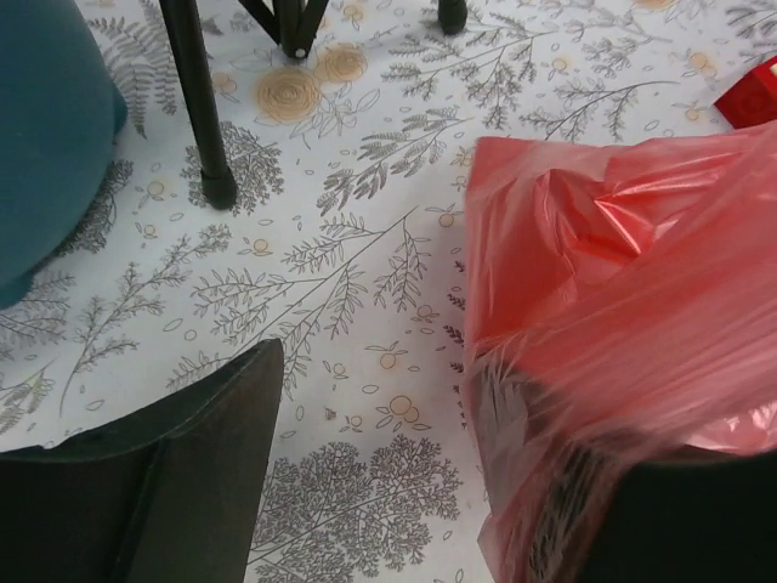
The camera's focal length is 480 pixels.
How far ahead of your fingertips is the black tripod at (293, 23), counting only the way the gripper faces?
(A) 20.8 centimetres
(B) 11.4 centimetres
A

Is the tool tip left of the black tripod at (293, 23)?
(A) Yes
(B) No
B

